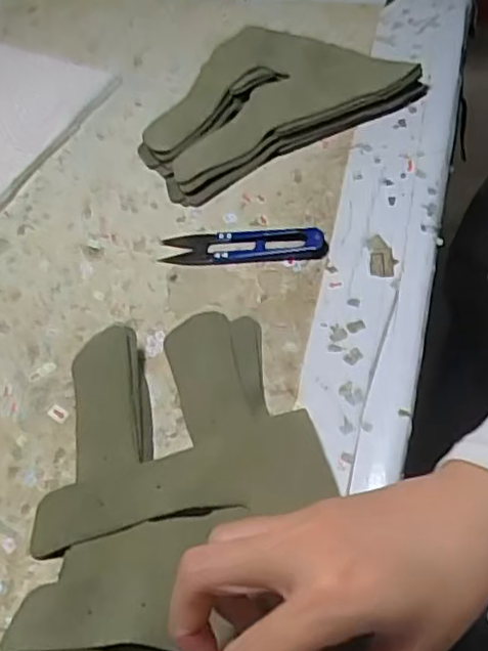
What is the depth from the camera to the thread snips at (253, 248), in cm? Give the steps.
Edges: (158, 260), (328, 250)
Actual size across the line of sight ~ 10.6 cm
Size in pixels = sqrt((328 - 158)**2 + (260 - 250)**2) = 170 px
Focal length ~ 660 px
Depth = focal length * actual size / size in pixels = 660 * 10.6 / 170 = 41.2 cm
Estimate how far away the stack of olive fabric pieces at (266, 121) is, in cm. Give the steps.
Edges: (166, 187), (418, 63)
Actual size across the line of sight ~ 20.4 cm
Size in pixels = sqrt((418 - 166)**2 + (187 - 63)**2) = 281 px
Depth = focal length * actual size / size in pixels = 660 * 20.4 / 281 = 47.9 cm
